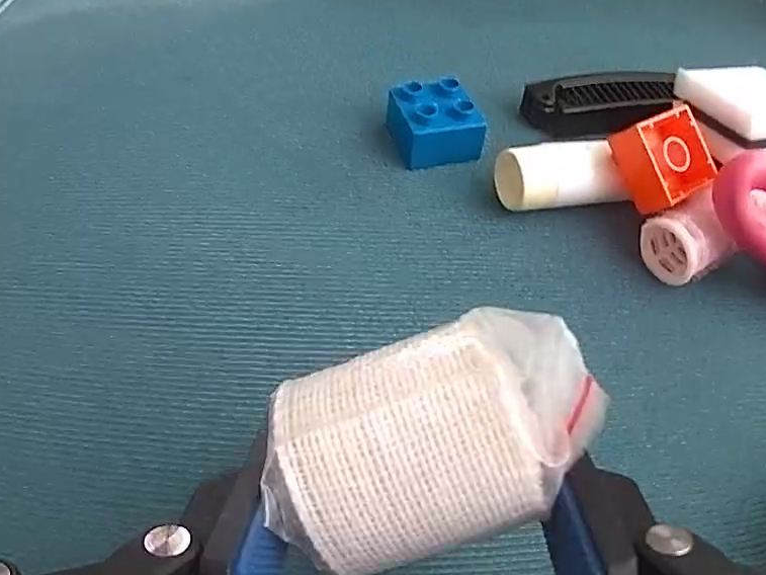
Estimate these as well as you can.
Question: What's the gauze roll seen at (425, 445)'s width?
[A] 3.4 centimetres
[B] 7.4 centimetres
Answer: A

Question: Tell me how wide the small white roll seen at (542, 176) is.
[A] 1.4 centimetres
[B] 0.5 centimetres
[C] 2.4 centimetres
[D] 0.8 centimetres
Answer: C

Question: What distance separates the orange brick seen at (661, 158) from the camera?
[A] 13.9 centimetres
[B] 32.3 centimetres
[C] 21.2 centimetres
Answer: C

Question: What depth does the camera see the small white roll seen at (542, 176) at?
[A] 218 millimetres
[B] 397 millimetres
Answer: A

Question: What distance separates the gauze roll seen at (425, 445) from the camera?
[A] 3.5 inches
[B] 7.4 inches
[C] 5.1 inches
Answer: A

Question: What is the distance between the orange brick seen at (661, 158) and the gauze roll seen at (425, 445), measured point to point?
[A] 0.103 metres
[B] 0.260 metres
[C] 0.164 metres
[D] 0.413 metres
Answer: C

